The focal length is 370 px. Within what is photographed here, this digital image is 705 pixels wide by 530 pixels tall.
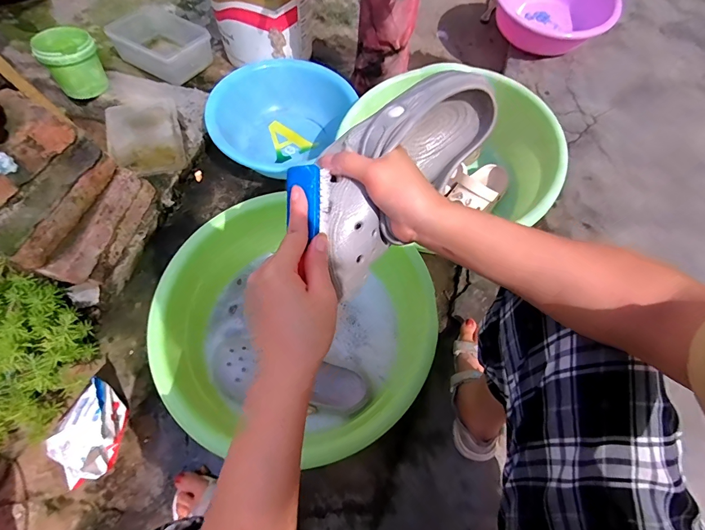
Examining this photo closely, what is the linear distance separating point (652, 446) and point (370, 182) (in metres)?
0.335

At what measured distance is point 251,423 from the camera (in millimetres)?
239

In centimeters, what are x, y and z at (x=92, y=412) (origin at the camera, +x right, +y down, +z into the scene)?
(-42.4, 24.0, 60.4)

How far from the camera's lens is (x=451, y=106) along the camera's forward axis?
0.384 meters

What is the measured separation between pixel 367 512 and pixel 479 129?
25.11 inches

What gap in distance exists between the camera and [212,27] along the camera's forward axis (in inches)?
51.37

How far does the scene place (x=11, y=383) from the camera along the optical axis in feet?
1.806

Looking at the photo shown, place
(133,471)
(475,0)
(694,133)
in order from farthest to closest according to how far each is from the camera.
(475,0), (694,133), (133,471)

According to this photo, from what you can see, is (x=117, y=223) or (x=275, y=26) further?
(x=275, y=26)

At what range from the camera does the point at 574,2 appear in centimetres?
125.2

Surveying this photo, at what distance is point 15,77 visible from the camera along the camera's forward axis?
76.6 cm

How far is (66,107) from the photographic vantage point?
101.0 cm

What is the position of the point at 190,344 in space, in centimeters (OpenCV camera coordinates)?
(-28.3, 13.9, 64.6)

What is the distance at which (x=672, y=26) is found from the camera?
134.6 cm

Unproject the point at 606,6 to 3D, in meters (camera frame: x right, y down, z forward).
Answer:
(0.851, -0.866, 1.242)

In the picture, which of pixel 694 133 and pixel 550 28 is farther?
pixel 550 28

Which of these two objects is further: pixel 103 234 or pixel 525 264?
pixel 103 234

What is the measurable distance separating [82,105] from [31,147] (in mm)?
588

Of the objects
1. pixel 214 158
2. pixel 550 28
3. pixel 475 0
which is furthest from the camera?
pixel 475 0

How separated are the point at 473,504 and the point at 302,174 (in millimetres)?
643

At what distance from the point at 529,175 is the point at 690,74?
2.736ft

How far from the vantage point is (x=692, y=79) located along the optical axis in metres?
1.181

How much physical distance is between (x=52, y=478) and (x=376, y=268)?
688 mm
